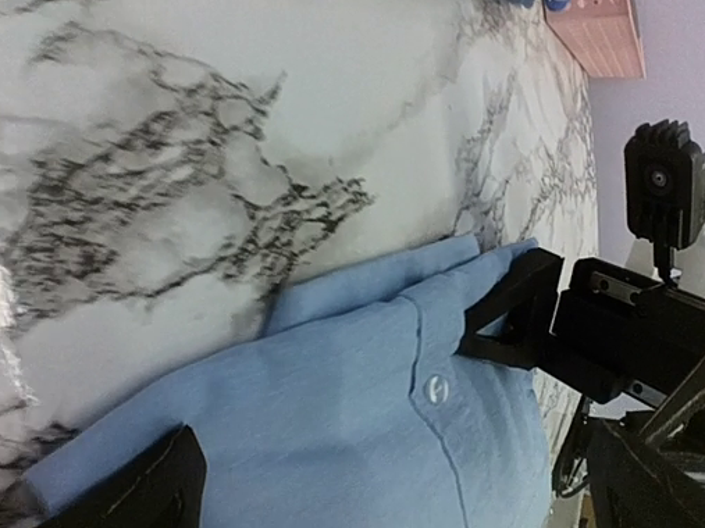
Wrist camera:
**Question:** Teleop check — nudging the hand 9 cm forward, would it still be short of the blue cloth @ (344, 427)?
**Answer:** no

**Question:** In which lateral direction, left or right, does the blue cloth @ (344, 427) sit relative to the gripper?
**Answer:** left

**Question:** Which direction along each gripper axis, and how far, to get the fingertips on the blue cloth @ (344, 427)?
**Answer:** 1.6 cm left, 3.2 cm down, 3.7 cm forward

